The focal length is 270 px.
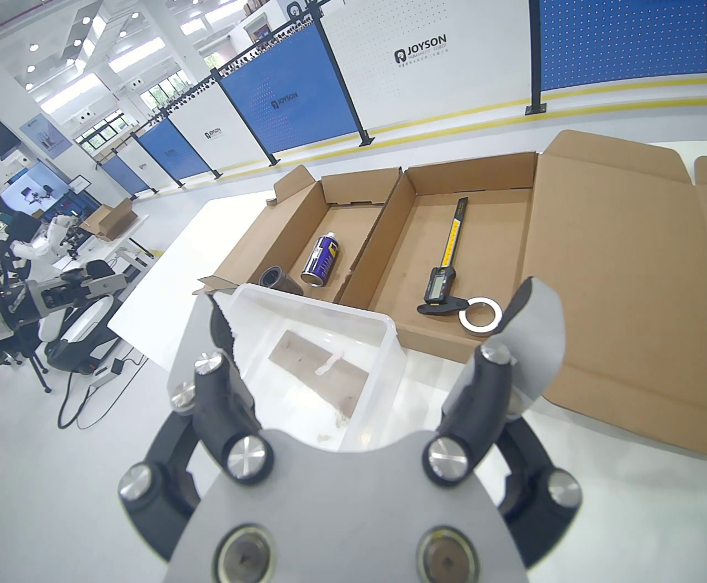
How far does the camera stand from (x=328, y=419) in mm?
347

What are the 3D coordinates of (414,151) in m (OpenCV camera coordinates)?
(0.529, -1.081, 2.213)

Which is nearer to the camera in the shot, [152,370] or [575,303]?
[575,303]

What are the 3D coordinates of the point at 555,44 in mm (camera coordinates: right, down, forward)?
(1295, -1494, 1530)

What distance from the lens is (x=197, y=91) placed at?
10.482 feet

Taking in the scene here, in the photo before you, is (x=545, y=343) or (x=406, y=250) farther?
(x=406, y=250)

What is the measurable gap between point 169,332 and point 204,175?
5.287 metres

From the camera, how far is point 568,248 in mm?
285

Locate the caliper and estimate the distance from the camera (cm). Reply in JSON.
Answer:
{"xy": [447, 258], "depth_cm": 40.6}

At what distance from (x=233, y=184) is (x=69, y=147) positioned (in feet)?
14.943

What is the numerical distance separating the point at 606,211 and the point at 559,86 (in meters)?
2.203

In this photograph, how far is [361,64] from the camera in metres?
2.158

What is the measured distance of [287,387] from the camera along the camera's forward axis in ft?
1.324

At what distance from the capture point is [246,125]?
333.0 cm

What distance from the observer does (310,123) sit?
289.9 cm

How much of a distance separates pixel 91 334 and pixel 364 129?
121.46 inches

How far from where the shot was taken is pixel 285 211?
0.643 metres
